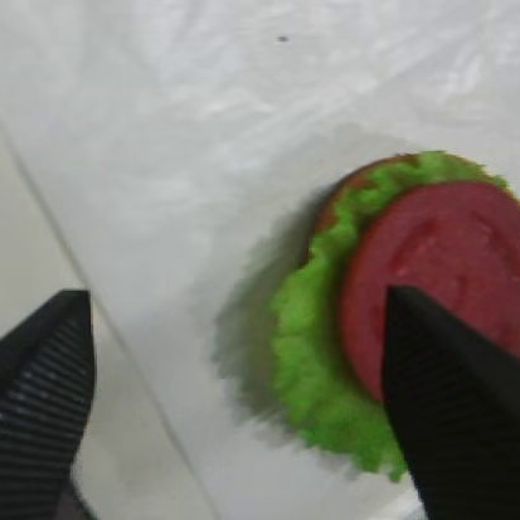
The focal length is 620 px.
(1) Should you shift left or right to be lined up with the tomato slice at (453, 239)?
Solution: Right
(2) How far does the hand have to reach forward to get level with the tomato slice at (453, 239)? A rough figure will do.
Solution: 8 cm
